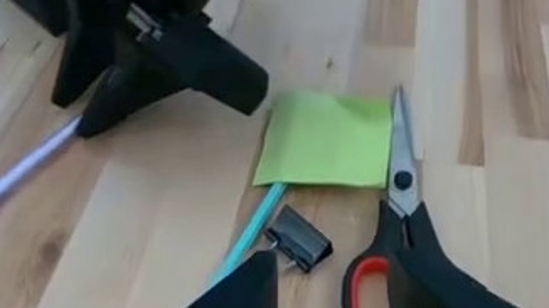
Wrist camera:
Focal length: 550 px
**Question:** Quick one: fingertip distance to the scissors? No need to be exact.
**Answer:** Estimated at 19 cm.

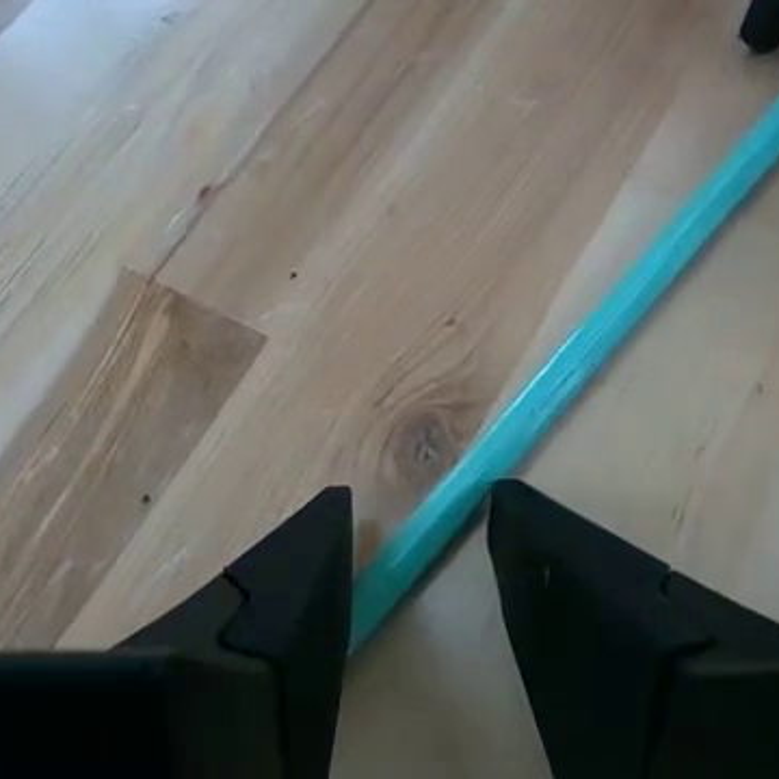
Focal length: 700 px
**Question:** Quick one: fingertip distance to the teal pen? No need to be exact.
**Answer:** Estimated at 2 cm.

